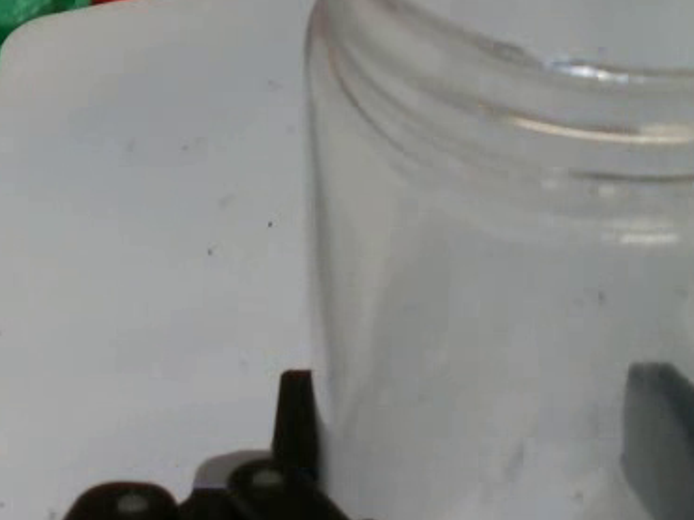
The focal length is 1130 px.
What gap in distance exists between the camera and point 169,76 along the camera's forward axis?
28.73 inches

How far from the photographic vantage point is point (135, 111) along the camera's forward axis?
710 mm

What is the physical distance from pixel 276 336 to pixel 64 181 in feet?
0.650

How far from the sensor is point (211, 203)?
63.7 centimetres

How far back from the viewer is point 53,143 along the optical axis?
27.73 inches

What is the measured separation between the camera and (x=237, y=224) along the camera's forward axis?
0.621 m

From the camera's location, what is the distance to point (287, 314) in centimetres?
56.8

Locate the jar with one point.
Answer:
(569, 207)

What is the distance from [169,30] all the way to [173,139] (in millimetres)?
118

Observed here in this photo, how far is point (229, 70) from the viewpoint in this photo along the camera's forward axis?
721mm

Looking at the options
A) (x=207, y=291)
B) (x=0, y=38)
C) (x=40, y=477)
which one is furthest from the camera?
(x=0, y=38)

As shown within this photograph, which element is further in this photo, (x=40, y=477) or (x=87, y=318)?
(x=87, y=318)

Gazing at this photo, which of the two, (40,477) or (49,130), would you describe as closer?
(40,477)

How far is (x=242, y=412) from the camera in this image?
532 mm

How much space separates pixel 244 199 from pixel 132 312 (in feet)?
0.306

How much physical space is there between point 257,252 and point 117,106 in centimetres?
18.0

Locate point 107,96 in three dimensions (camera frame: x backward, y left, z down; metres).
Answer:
(-0.727, 0.155, -0.106)

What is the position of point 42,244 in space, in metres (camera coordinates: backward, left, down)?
(-0.640, 0.174, -0.008)
